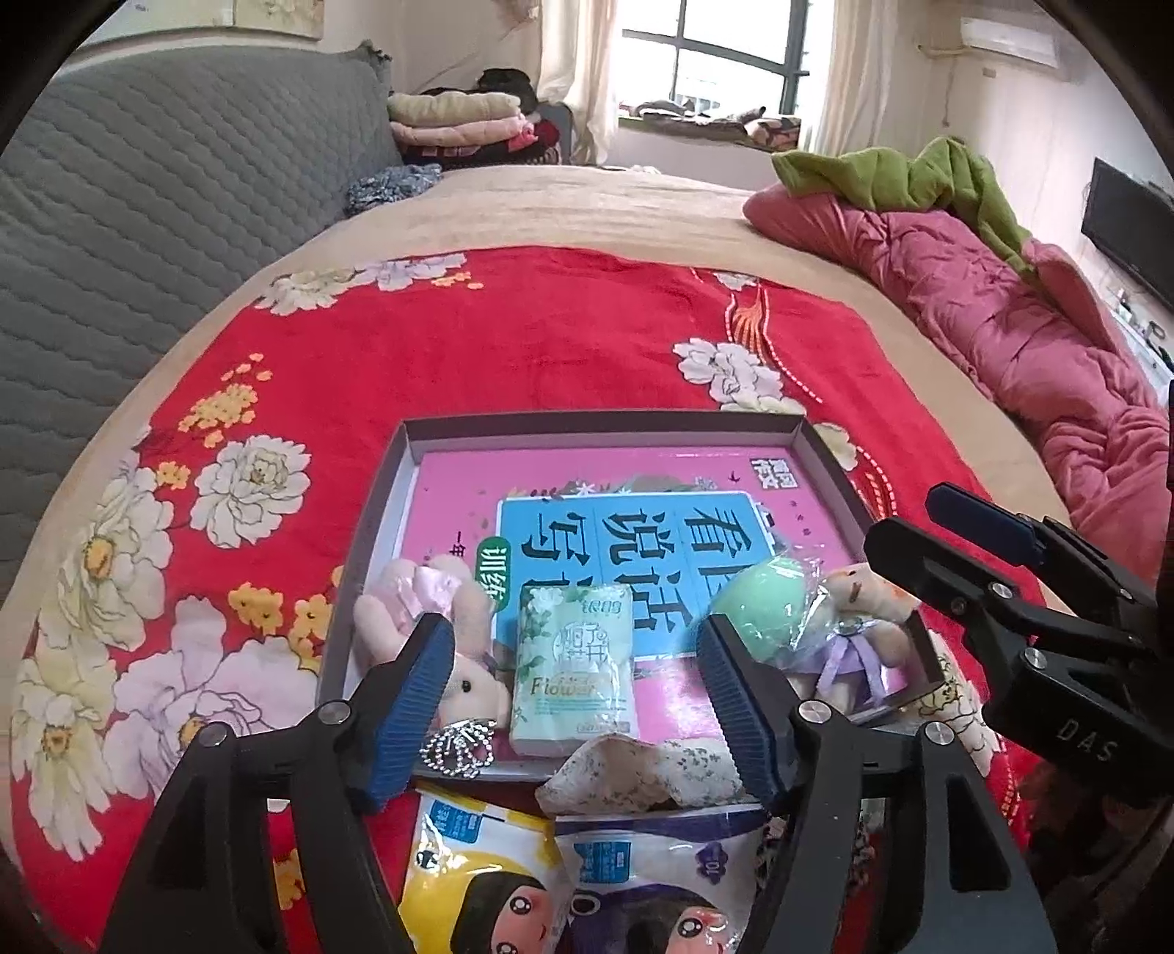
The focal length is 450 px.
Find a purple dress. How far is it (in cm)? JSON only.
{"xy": [859, 646], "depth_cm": 17.1}
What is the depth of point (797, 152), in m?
0.661
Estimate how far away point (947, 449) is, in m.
0.353
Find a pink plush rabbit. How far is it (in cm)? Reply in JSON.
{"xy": [464, 610], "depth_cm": 19.8}
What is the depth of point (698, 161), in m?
2.087
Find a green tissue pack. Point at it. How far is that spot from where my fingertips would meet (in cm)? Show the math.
Where the fingertips would meet: at (578, 621), depth ~ 13.1 cm
Green tissue pack: at (574, 679), depth ~ 17.7 cm
Forward = object depth - fingertip depth = 17.7 - 13.1 = 4.6 cm
Right of the fingertips ~ -0.2 cm
Down from the fingertips ~ 3.8 cm
Distance = sqrt(forward**2 + right**2 + down**2) = sqrt(4.6**2 + (-0.2)**2 + 3.8**2) = 6.0 cm
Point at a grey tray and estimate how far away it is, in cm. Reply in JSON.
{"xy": [382, 507], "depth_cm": 25.7}
